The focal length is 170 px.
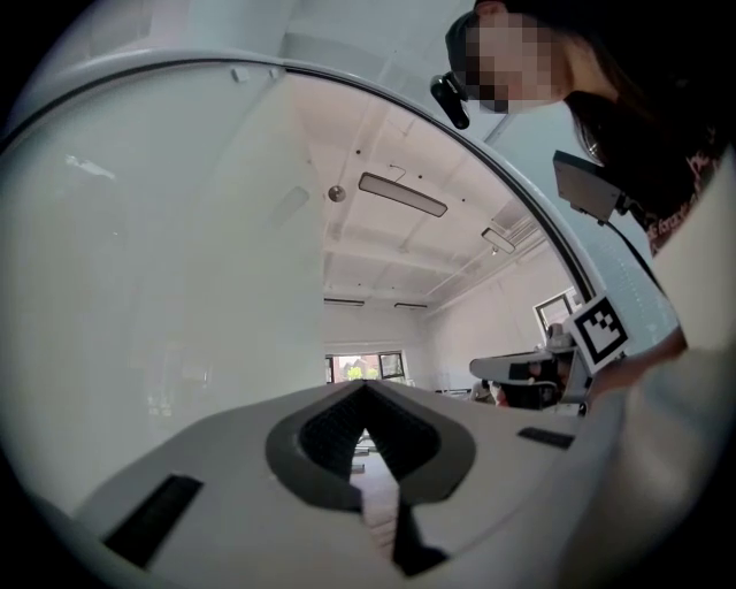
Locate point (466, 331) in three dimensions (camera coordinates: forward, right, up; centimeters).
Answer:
(461.9, 289.1, -112.7)

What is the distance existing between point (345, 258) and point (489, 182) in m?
3.136

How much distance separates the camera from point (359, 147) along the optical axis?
1903 millimetres

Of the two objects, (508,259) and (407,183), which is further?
(508,259)

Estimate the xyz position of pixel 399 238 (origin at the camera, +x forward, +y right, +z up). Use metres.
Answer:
(3.406, 0.650, 1.121)

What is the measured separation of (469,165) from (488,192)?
2.455 ft

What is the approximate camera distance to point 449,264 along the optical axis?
165.12 inches

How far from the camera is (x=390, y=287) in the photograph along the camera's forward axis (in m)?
4.935

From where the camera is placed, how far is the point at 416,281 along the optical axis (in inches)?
188.04

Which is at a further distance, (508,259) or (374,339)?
(374,339)

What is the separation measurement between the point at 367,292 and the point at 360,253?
5.236 feet

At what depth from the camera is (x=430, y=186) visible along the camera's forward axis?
2466 mm

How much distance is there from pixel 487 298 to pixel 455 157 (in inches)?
141.95

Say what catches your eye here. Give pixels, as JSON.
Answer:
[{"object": "glass", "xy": [138, 288]}]

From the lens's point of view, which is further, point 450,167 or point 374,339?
point 374,339

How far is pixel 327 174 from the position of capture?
2130 millimetres

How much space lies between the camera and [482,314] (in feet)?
13.911

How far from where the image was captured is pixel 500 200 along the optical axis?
263.8 centimetres
